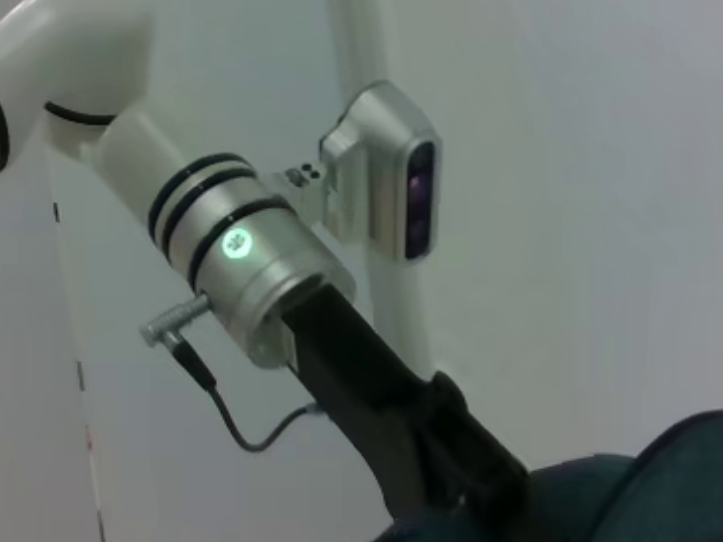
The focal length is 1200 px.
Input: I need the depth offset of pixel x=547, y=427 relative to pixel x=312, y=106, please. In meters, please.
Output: About -0.36m
